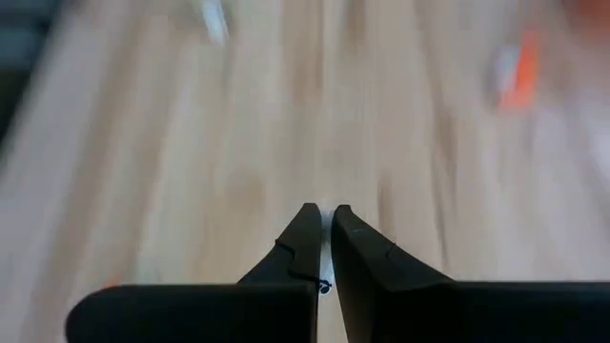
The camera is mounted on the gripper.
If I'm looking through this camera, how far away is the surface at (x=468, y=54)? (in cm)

approximately 27.7 cm

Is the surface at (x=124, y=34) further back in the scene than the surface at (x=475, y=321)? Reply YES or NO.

YES

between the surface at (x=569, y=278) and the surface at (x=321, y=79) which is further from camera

the surface at (x=321, y=79)

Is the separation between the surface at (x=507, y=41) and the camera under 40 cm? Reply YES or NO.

YES

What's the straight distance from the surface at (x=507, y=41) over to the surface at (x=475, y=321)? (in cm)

approximately 32.6 cm

